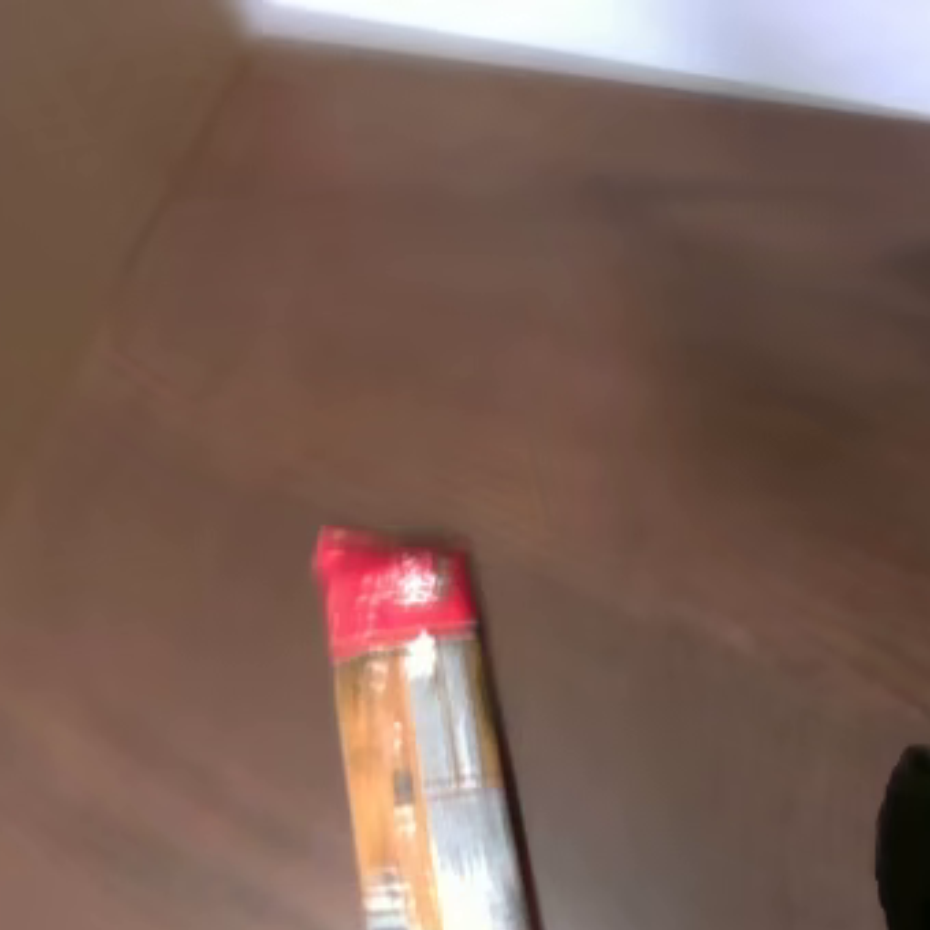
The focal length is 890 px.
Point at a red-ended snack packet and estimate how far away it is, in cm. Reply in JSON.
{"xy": [439, 860], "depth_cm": 45.7}
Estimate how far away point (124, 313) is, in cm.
67.2
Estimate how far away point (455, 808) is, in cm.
46.2
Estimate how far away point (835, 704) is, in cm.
45.7
